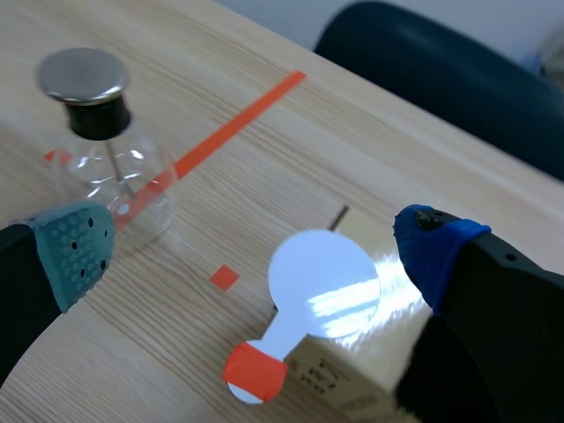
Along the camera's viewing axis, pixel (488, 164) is 46 centimetres out.
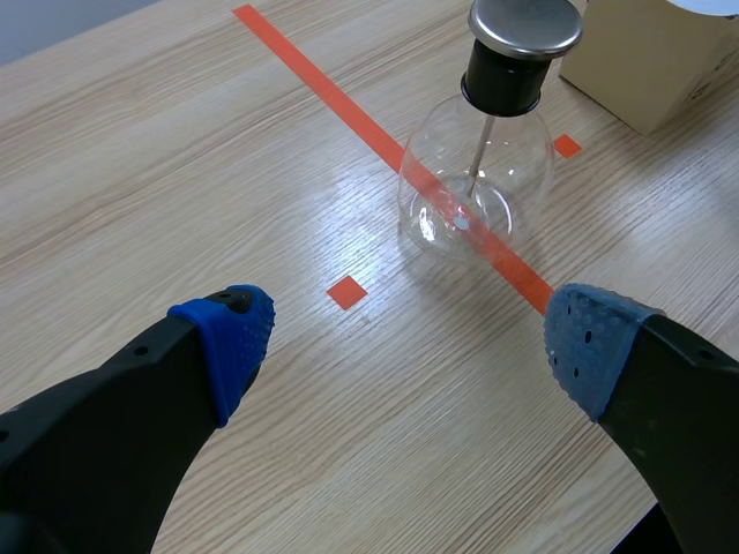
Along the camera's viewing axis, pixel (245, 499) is 25 centimetres out.
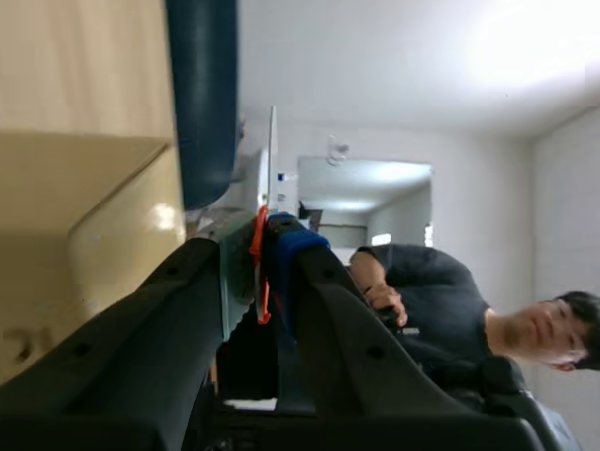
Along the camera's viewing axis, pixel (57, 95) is 27 centimetres out.
